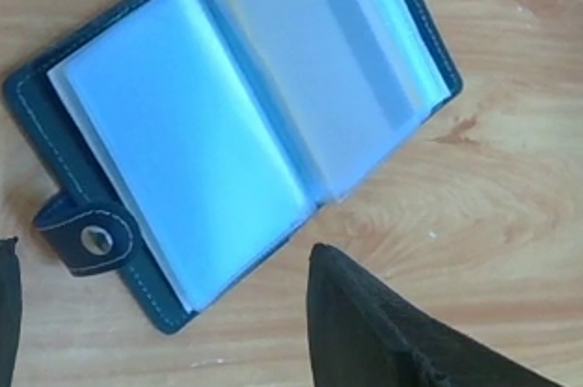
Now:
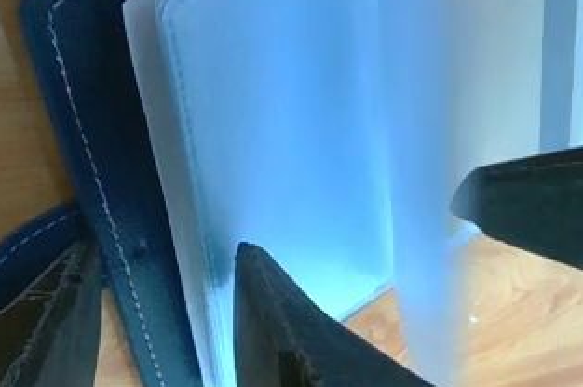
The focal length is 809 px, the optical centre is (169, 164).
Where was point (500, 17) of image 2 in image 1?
[372, 1]
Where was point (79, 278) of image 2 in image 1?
on the gripper
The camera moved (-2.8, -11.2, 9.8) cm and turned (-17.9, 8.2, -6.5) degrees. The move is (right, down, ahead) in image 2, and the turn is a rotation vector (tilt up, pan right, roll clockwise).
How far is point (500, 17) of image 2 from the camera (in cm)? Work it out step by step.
Same point in image 1: (372, 1)
Lens distortion: small
Corrected for the turn = (372, 1) rotated by (17.9, -8.2, 6.5) degrees = (302, -259)
Shift in y = -259 − 17 = -276 px
Pixels from centre = -259 − 164 = -423 px
Depth = (focal length × move down − pixels from centre × move ahead) ÷ shift = (809 × (-11.2) − (-423) × 9.8) ÷ (-276) = (-9060.8 − (-4145.4)) ÷ (-276) = -4915.4 ÷ (-276) = 17.8 cm
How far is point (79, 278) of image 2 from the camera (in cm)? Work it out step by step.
Same point in image 1: it moves with the camera, so can't triangulate
Depth ≈ 12.1 cm
